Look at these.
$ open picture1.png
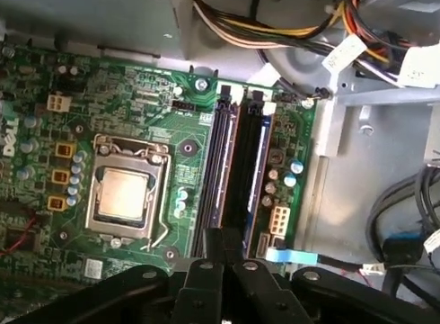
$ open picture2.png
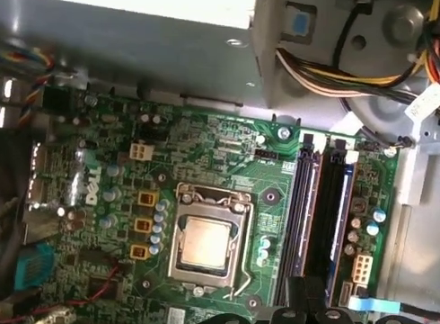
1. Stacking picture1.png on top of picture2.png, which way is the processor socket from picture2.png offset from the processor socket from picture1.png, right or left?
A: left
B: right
B
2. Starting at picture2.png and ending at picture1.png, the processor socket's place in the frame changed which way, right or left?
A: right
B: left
B
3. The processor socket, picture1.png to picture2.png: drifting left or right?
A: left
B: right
B
